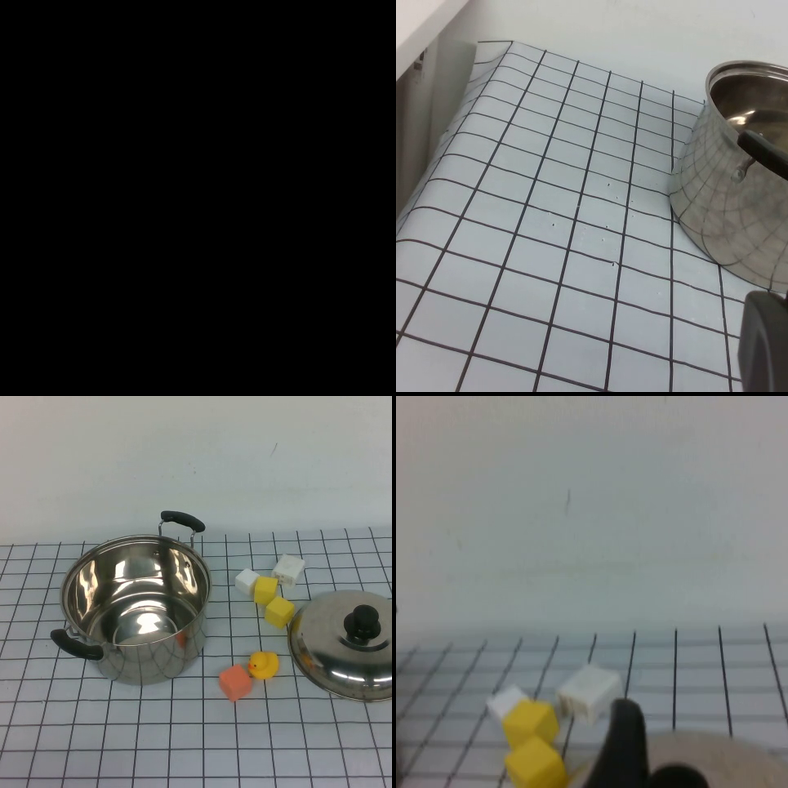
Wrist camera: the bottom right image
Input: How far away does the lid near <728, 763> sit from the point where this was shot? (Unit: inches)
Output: 14.6 inches
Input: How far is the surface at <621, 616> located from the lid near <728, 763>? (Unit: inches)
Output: 10.7 inches
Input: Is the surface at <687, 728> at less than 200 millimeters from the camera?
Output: no
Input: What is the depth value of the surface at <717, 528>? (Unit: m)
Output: 0.544 meters
